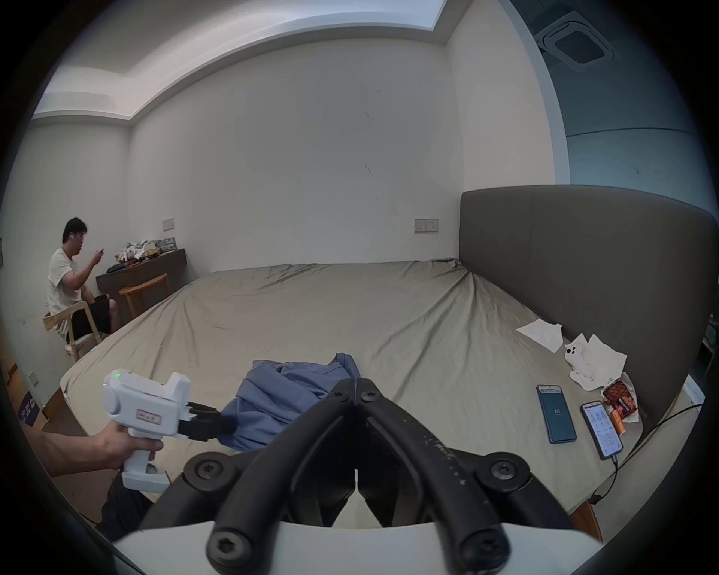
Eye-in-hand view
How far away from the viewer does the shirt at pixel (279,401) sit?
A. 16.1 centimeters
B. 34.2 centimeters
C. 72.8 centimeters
B.

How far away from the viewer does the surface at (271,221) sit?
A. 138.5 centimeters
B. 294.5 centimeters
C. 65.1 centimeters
A.

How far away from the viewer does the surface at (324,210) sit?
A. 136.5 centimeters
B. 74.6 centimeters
A.

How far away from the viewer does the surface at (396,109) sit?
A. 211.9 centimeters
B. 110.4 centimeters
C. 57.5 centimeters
B.

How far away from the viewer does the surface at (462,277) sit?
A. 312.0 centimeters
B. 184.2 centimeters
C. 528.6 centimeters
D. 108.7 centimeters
D.

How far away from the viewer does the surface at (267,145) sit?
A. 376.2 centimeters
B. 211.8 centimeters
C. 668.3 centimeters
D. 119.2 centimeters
D.

